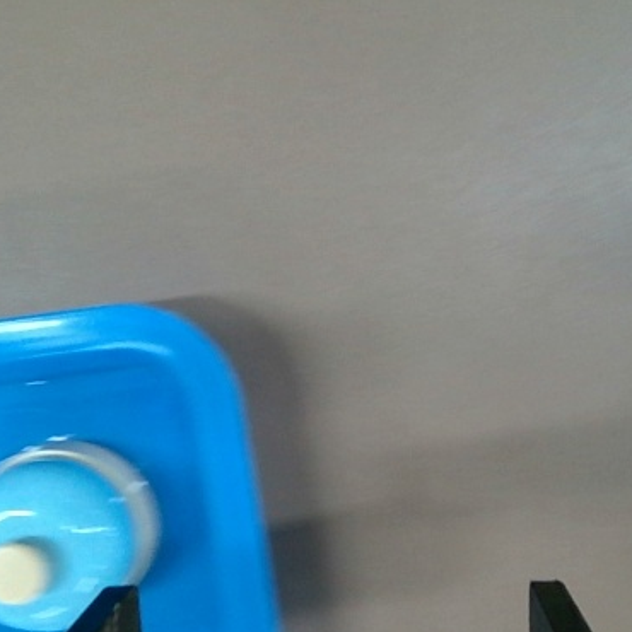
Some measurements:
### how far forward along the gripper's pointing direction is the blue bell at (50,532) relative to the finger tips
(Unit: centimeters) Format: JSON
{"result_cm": 4.9}

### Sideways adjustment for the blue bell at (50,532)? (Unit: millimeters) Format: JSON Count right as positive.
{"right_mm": -94}

